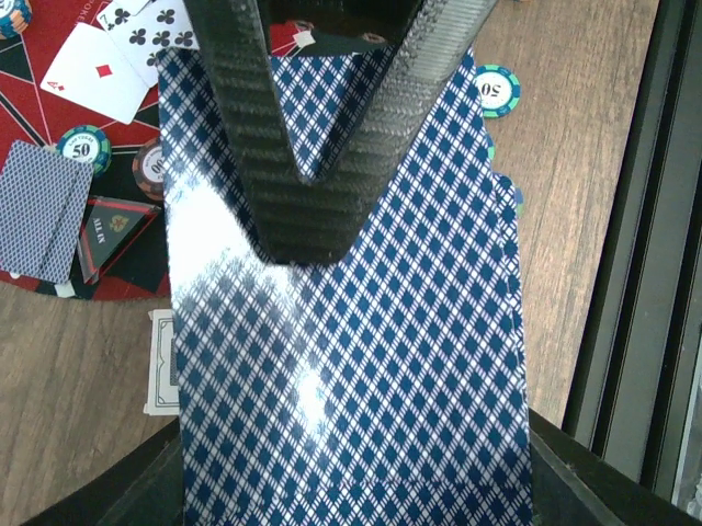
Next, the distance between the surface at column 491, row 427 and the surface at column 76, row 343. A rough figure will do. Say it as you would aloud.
Thirty-one centimetres
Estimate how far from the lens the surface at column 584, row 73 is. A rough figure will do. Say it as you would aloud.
Twenty-nine centimetres
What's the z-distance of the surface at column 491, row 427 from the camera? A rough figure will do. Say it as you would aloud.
Seven centimetres
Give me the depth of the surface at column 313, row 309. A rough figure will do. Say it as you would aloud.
Seven centimetres
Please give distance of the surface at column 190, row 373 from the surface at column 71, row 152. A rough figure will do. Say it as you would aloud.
Thirty-one centimetres
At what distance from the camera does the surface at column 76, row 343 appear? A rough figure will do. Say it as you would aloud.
Twenty-nine centimetres
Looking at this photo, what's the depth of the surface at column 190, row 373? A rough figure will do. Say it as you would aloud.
Seven centimetres
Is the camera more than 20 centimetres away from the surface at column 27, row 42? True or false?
True
